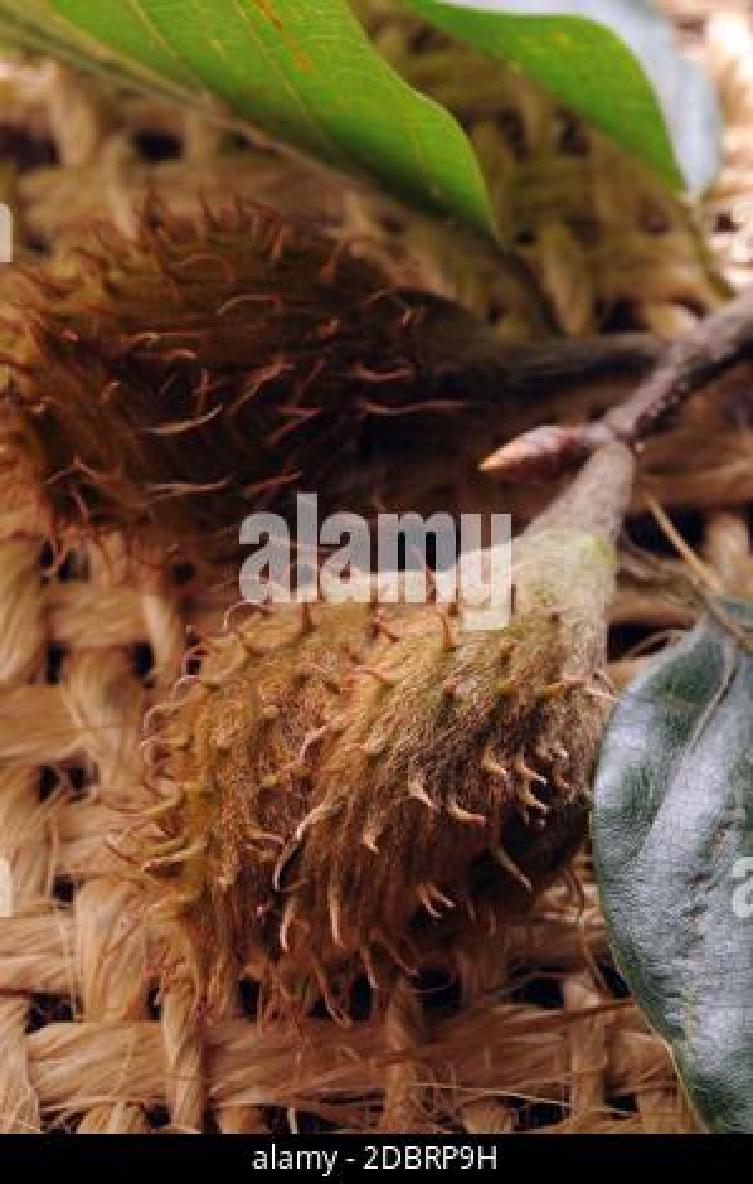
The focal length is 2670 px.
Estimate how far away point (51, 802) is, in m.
0.144
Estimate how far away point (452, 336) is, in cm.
14.9
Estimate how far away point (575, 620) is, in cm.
13.2
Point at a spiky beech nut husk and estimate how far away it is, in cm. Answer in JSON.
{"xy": [384, 769], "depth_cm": 12.4}
